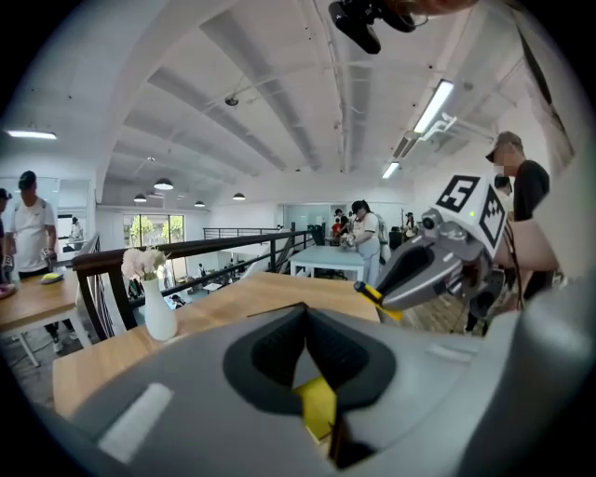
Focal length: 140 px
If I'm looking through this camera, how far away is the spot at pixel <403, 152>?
Roughly 2.41 m.
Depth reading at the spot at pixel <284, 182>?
Depth: 5.79 m.
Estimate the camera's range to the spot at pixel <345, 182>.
5.21 m.
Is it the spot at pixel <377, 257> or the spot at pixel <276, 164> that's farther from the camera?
Probably the spot at pixel <276, 164>.
